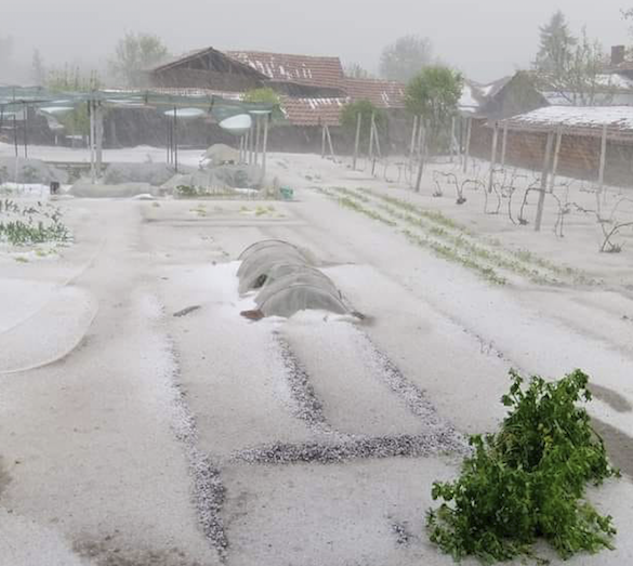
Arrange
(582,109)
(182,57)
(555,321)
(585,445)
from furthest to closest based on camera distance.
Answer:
1. (182,57)
2. (582,109)
3. (555,321)
4. (585,445)

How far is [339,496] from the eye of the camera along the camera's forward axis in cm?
470

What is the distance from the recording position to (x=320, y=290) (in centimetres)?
834

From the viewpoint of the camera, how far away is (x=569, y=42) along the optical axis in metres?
56.2

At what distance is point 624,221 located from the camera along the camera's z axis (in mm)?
15332

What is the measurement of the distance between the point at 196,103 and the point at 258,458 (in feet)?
52.9

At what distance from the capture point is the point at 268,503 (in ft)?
15.1

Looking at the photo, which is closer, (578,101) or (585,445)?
(585,445)

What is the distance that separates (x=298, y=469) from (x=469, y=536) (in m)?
1.32

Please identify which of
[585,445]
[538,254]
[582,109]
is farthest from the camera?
[582,109]

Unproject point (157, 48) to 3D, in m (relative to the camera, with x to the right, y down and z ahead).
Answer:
(-13.36, -19.71, 66.10)

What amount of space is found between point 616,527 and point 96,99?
54.3 feet

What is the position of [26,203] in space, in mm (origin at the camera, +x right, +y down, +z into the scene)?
(-5720, -1557, 15469)

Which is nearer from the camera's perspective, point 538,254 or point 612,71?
point 538,254

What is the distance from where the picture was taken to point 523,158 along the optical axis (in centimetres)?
2768

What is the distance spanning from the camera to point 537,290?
9705mm

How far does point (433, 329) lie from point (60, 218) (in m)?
8.44

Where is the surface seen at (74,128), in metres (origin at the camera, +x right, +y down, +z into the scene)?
(-9.60, -6.13, 31.12)

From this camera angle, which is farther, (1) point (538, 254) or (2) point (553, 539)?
(1) point (538, 254)

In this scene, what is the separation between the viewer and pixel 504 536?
13.8 ft

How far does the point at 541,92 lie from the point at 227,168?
30436 millimetres

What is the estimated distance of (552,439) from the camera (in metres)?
4.53

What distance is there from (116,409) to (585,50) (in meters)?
42.4
